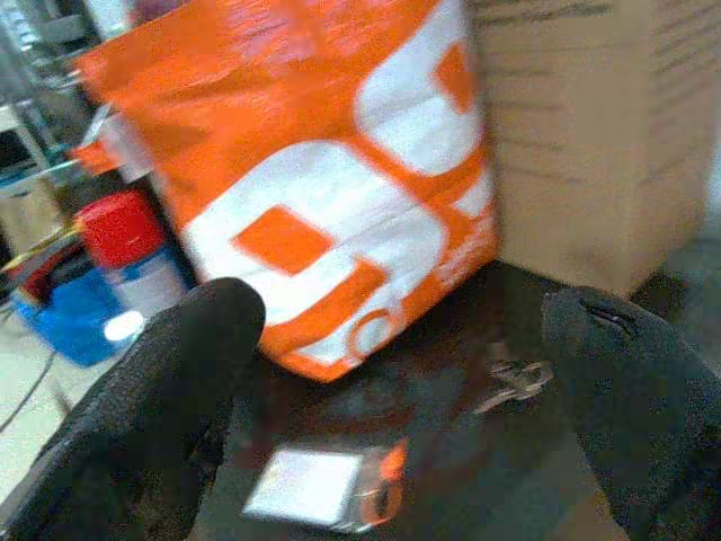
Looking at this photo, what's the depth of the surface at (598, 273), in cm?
The camera is 44.7 centimeters from the surface at (598, 273).
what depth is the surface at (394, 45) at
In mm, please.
It's roughly 337 millimeters from the lens.
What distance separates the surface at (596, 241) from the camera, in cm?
Its depth is about 43.1 centimeters.
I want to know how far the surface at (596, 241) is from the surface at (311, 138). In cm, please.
Somewhere around 28.4 centimeters.
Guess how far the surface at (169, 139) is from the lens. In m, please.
The depth is 0.333 meters.
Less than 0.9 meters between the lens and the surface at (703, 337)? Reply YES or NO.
YES
